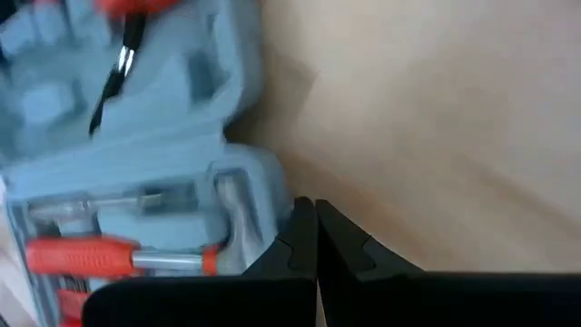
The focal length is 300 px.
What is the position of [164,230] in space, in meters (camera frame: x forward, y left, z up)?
(0.130, 0.055, -0.029)

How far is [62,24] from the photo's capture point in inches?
5.78

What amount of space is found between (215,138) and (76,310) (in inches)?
6.07

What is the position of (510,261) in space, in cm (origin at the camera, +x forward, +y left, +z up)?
(9.0, -6.8, -3.0)

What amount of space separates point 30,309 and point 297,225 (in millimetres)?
320

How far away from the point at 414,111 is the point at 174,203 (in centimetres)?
10.3

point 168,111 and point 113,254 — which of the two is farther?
point 113,254

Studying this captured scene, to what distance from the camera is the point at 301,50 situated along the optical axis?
4.24 inches

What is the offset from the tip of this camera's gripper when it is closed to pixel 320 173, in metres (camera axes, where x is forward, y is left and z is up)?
(0.004, -0.001, 0.015)

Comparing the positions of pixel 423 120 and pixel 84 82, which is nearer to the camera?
pixel 423 120

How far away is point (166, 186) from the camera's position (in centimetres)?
12.9

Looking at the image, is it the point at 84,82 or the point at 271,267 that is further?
the point at 84,82

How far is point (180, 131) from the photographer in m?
0.116

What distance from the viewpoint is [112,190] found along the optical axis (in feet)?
0.463

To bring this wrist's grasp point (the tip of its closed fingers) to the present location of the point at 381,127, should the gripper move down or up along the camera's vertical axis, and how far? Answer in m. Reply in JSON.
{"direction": "up", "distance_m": 0.031}

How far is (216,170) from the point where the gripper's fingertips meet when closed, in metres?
0.041

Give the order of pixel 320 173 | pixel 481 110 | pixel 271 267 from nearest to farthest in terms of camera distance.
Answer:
pixel 271 267 < pixel 481 110 < pixel 320 173

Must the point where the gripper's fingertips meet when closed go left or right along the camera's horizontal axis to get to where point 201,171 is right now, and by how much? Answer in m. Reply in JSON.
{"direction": "left", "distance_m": 0.044}

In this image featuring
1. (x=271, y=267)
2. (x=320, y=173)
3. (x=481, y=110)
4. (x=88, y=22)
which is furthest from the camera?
(x=88, y=22)

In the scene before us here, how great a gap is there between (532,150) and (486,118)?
15 millimetres

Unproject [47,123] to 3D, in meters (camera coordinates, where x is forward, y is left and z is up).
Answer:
(0.165, 0.136, 0.023)

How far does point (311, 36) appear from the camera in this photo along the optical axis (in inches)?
4.14

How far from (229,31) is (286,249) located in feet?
0.252

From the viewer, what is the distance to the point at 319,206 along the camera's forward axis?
0.324ft

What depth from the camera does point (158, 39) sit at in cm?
13.2

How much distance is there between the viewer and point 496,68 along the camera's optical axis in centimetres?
8.4

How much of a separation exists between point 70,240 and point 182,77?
0.120 metres
